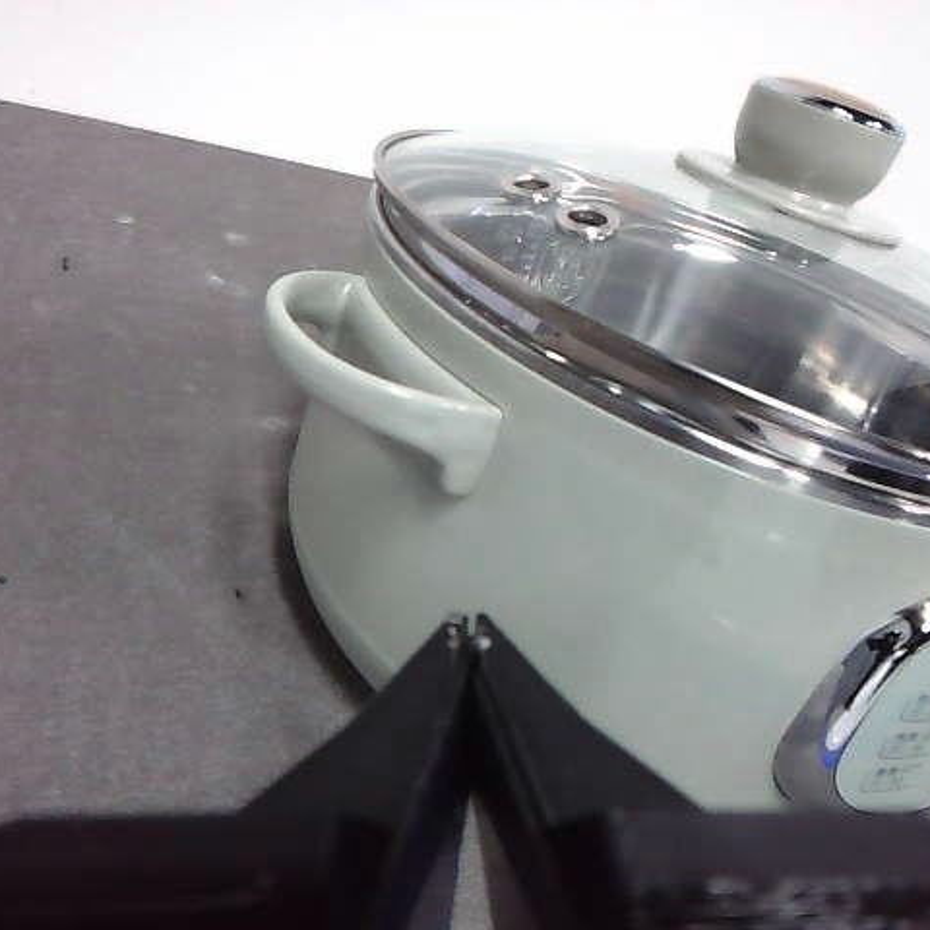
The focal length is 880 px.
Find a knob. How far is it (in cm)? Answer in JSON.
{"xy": [808, 136], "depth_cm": 23.5}
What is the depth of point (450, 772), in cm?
10.6
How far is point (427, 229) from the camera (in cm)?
22.5
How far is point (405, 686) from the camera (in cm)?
10.5
